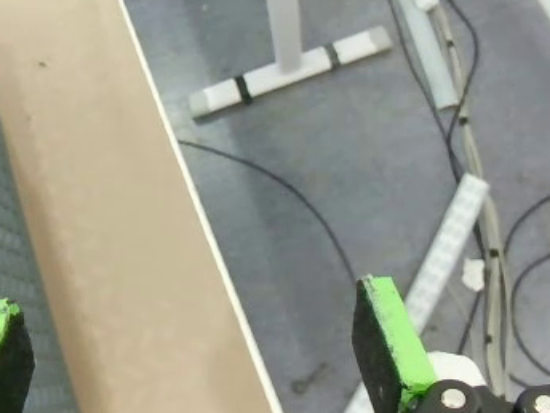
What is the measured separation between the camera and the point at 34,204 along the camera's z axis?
1.242 feet

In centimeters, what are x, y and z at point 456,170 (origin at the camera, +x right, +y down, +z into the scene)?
(41.5, -7.8, 128.7)

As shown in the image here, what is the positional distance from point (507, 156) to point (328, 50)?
0.492 meters

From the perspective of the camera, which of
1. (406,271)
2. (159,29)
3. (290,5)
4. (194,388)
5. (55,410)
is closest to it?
(55,410)

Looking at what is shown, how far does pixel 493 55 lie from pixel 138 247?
48.45 inches

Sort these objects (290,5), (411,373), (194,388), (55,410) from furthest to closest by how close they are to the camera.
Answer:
(290,5), (194,388), (55,410), (411,373)

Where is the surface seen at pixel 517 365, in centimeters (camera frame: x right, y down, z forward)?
(53.1, 34.6, 116.4)

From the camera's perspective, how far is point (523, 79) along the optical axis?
132.3cm

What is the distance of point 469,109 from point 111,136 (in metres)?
1.110

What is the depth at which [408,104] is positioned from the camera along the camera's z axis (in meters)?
1.336

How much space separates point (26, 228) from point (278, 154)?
0.983m

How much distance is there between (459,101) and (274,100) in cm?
44.3

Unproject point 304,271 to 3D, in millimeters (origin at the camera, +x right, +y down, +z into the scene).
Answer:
(65, 140, 1261)

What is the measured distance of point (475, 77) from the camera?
133.5cm

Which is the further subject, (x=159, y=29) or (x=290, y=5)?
(x=159, y=29)

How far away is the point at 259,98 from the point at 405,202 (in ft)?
1.372

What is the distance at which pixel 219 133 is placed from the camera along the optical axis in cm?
135.1

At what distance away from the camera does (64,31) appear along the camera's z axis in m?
0.411

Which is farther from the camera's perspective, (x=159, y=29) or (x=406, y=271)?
(x=159, y=29)

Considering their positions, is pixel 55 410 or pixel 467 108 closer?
pixel 55 410

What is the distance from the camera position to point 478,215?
1256 mm

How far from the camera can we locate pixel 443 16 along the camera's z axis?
1.378 m

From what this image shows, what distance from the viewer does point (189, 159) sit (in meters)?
1.341
